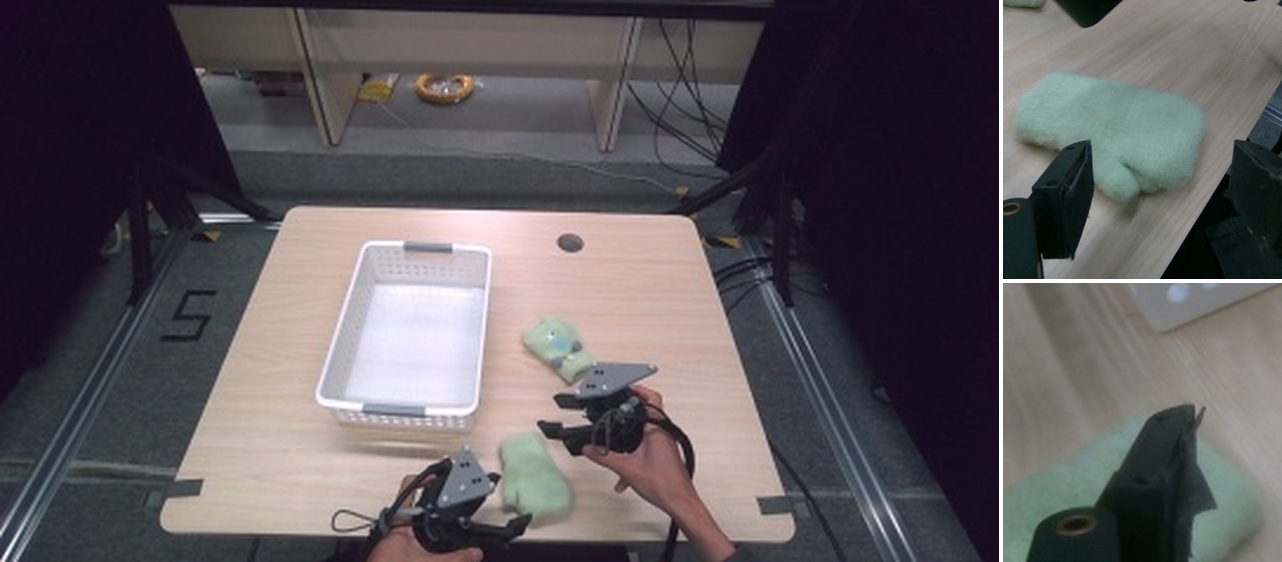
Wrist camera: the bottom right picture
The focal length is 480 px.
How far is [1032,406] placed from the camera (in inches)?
8.09

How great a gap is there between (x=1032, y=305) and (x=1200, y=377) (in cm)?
9.3

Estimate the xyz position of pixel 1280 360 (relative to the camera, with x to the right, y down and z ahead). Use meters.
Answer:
(0.057, -0.026, 0.189)

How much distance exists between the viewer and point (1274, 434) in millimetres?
173

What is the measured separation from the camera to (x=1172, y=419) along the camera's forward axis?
95mm

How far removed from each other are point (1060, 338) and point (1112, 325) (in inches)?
0.93

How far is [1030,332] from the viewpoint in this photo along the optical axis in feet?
0.747

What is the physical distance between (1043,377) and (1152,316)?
2.07 inches

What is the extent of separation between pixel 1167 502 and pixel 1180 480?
0.39 inches

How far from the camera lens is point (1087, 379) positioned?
0.677 feet

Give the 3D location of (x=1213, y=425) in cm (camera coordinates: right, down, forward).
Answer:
(2.7, 0.1, 18.1)

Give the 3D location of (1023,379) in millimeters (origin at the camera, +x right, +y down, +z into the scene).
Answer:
(-48, -18, 214)

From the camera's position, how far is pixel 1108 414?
19.5 centimetres

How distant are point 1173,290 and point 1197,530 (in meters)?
0.096

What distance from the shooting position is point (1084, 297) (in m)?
0.232

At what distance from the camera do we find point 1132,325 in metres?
0.217

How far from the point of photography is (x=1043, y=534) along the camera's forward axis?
69mm

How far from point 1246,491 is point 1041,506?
6.5 centimetres
